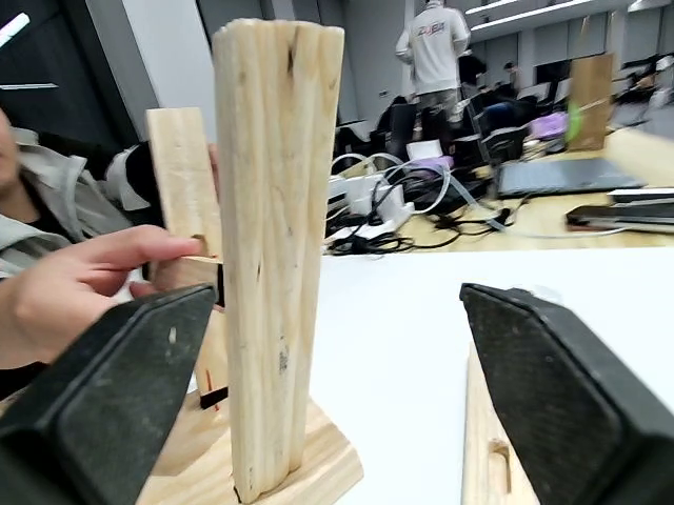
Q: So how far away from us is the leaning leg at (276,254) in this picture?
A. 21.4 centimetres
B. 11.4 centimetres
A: B.
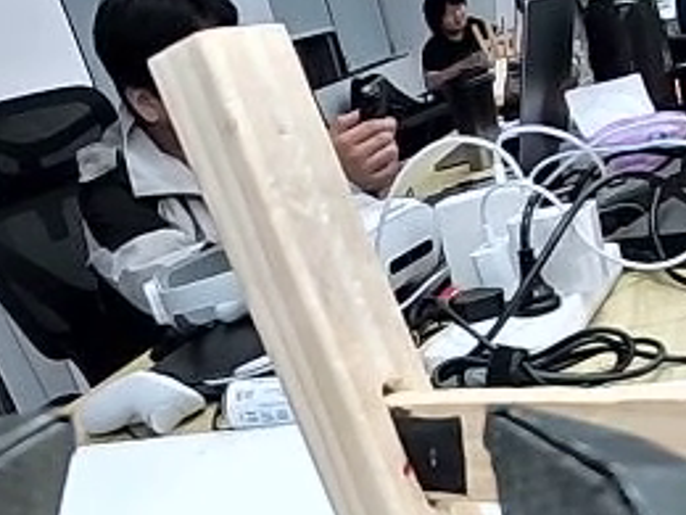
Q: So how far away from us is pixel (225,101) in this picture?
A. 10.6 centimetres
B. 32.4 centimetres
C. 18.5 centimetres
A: C.
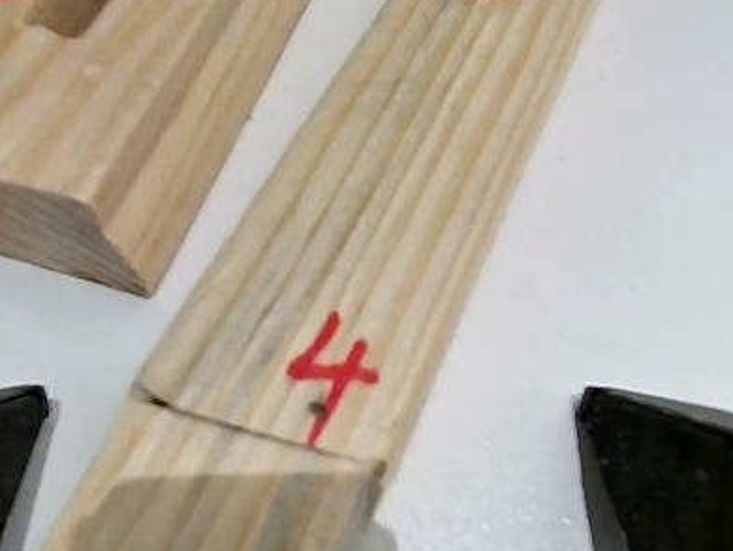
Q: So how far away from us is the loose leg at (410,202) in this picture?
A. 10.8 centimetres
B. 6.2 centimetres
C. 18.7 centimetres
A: A.
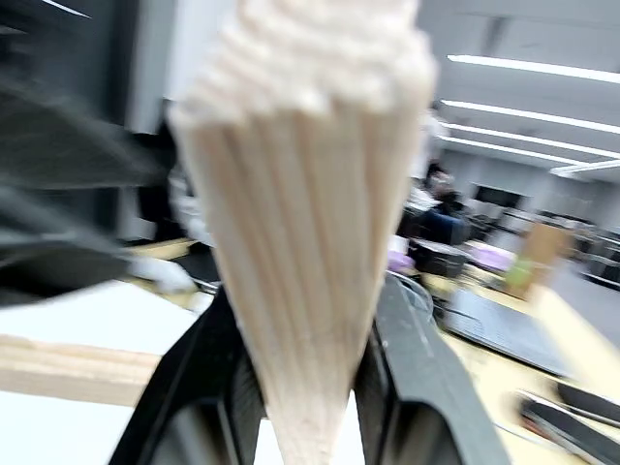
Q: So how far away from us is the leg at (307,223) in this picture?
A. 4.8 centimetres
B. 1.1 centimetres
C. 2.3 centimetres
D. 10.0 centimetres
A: A.
